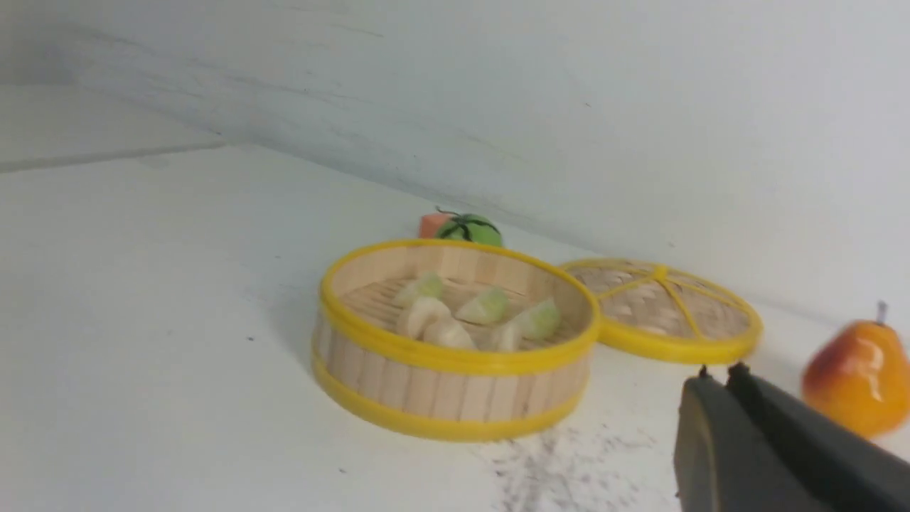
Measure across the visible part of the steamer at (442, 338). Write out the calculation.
Real size ≈ 18.5 cm
Endpoints: (317, 321), (590, 359)
Apparent size = √((590 - 317)² + (359 - 321)²) = 276 px
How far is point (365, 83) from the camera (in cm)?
92.0
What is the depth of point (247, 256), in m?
0.64
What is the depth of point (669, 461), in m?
0.39
